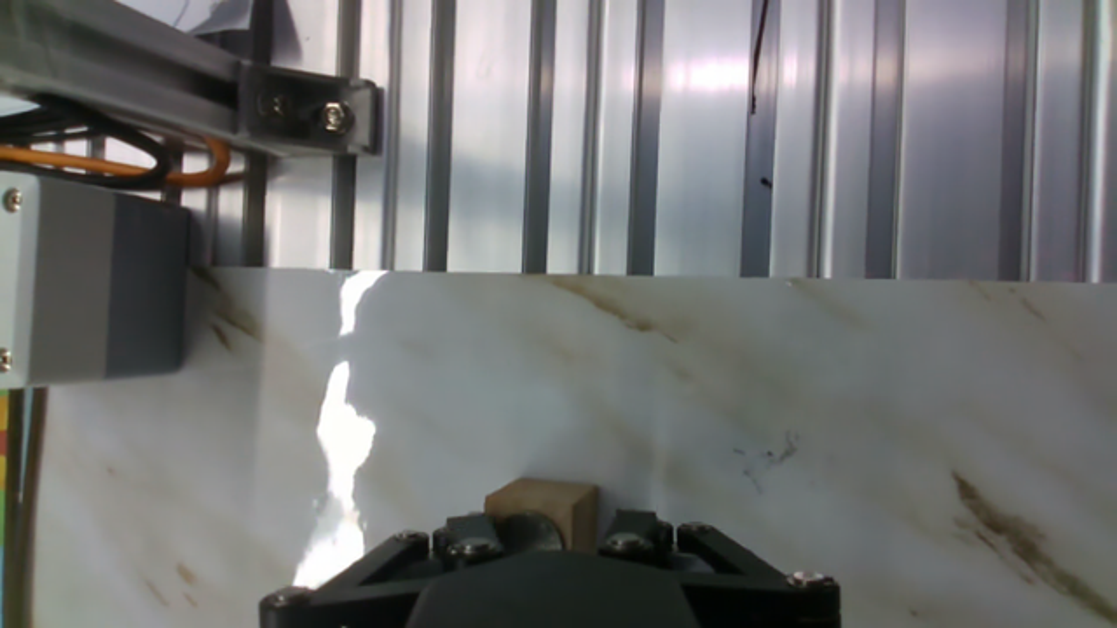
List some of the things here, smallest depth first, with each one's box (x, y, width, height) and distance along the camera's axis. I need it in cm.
- metal bracket: [0, 0, 379, 155]; 22.8 cm
- wooden block: [485, 478, 114, 75]; 25.8 cm
- gray junction box: [0, 173, 190, 216]; 28.2 cm

